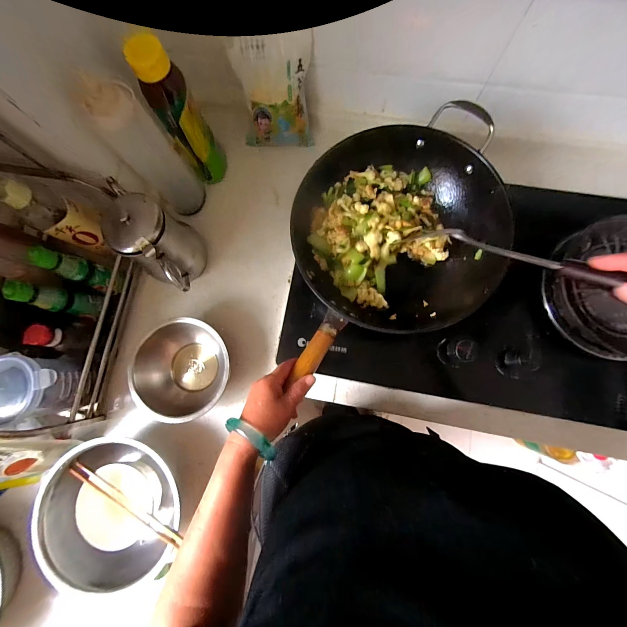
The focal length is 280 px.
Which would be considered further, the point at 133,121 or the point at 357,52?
the point at 357,52

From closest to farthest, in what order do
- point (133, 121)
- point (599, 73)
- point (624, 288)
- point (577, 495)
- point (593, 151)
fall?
point (624, 288)
point (133, 121)
point (599, 73)
point (593, 151)
point (577, 495)

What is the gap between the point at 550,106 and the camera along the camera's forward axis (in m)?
0.519

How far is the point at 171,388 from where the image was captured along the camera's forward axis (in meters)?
0.499

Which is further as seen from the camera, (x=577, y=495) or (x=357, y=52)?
(x=577, y=495)

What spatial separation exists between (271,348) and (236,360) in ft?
0.248

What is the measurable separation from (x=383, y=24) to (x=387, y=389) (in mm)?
647

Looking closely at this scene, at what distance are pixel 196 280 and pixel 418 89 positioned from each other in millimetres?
569

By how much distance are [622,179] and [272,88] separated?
2.345 feet

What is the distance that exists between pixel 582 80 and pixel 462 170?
26.4 centimetres

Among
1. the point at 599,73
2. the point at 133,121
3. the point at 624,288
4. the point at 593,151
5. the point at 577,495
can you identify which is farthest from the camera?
the point at 577,495

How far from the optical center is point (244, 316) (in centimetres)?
57.9

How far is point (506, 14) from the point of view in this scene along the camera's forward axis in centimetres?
42.3

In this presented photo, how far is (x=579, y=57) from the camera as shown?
450 mm

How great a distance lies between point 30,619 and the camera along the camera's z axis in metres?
0.546

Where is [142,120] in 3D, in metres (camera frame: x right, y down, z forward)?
(-0.246, -0.277, 0.409)

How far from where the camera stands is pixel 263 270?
1.898 ft

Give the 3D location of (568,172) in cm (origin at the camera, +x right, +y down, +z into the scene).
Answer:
(53.4, -29.5, 59.7)

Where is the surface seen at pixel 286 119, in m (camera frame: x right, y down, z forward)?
(-0.052, -0.377, 0.553)

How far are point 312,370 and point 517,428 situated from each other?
410mm

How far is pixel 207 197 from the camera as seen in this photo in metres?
0.603

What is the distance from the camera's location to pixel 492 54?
457 millimetres

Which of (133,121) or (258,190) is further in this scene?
(258,190)
